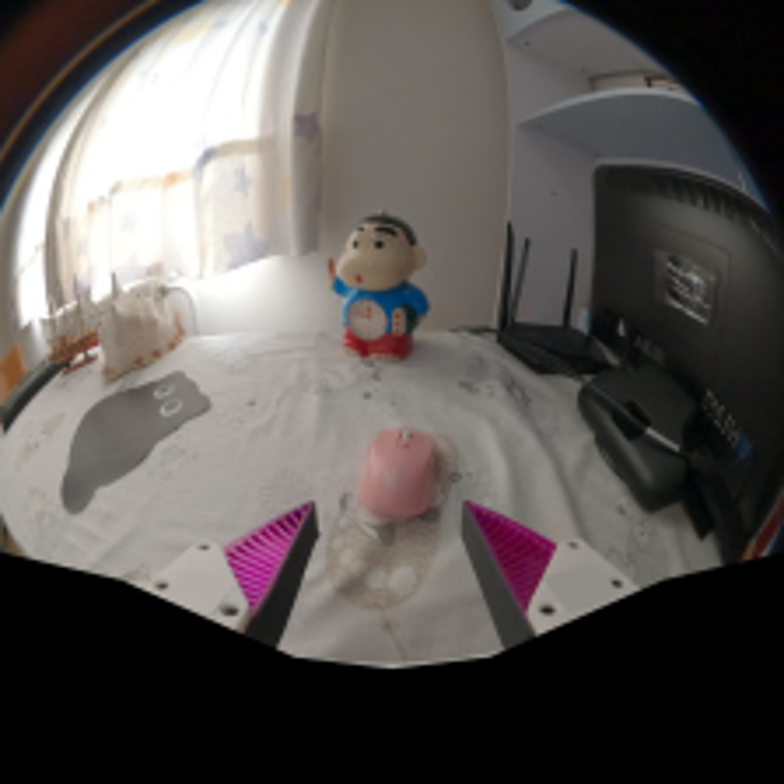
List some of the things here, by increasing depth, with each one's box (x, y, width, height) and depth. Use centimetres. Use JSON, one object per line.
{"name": "pink computer mouse", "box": [360, 427, 78, 95], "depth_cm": 25.3}
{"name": "cartoon boy figurine clock", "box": [329, 214, 101, 146], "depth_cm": 39.9}

